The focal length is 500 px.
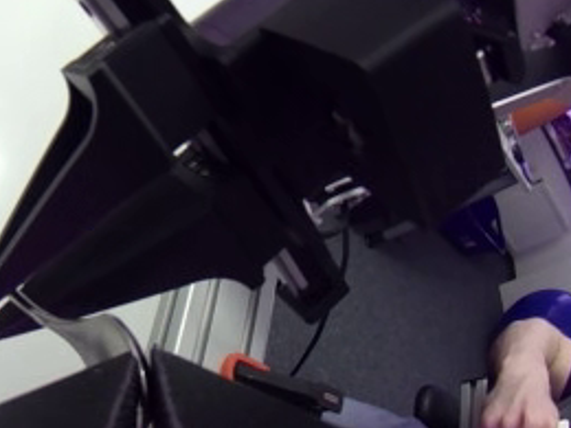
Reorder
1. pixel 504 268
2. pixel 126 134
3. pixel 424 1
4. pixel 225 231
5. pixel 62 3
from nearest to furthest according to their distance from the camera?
pixel 424 1 → pixel 126 134 → pixel 225 231 → pixel 62 3 → pixel 504 268

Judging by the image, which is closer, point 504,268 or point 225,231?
point 225,231

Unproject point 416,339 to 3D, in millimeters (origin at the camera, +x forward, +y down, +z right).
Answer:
(2206, 555, 625)

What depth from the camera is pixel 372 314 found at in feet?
6.53

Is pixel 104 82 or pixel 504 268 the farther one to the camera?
pixel 504 268

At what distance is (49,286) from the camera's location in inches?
4.88

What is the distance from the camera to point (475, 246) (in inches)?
116.68

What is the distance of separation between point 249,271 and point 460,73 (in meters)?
0.08

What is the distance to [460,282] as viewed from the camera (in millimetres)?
2845

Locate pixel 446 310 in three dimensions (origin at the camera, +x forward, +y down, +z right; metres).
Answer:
(2.562, 0.494, 0.890)

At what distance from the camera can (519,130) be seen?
197.6cm

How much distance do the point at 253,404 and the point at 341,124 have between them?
0.213 ft

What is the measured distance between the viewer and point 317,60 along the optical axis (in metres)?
0.10

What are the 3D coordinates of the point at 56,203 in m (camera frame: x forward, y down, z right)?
(0.112, -0.003, -0.055)

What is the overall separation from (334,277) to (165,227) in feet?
0.25

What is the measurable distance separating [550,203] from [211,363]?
3.26 m

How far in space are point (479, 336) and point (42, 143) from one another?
2971 mm

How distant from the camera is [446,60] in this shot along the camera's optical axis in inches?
3.41

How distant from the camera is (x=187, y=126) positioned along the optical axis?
12.0cm

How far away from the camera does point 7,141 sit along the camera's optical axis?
317 millimetres

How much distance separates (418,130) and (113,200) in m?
0.07

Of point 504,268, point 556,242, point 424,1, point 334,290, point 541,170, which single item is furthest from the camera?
point 504,268

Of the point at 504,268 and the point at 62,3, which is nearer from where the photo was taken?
the point at 62,3
